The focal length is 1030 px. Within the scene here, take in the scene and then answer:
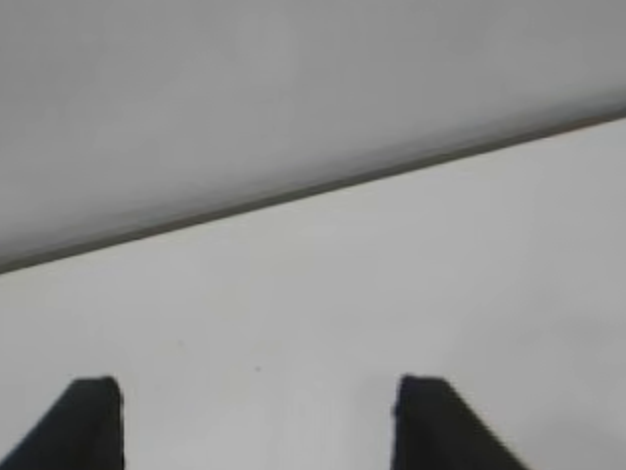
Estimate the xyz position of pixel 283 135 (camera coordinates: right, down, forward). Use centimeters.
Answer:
(-0.9, -2.9, 29.4)

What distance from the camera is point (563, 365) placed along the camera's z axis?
0.955ft

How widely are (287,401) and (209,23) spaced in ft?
0.332

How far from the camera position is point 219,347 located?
276 millimetres

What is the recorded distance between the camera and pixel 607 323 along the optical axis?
0.982ft

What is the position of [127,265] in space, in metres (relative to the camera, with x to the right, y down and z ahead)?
(-0.051, 0.008, 0.282)

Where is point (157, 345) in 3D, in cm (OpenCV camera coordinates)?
(-4.2, 2.9, 27.4)

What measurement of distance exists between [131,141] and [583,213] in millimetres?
138

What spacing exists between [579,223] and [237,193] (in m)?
0.102

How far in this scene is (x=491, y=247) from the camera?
30.5cm

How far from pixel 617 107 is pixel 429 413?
26.2 cm

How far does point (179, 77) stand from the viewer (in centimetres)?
25.2

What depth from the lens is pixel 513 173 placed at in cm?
31.8

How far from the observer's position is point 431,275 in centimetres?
29.7

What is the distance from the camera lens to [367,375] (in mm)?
280

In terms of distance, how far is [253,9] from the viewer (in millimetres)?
237

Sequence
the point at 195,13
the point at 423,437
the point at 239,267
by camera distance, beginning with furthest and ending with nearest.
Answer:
the point at 239,267, the point at 195,13, the point at 423,437

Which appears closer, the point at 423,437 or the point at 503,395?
the point at 423,437

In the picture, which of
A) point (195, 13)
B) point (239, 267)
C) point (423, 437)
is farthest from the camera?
point (239, 267)

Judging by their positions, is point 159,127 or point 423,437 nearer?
point 423,437

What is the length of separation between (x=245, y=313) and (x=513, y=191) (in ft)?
0.302

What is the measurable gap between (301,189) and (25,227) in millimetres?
85

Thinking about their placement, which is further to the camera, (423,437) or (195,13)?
(195,13)
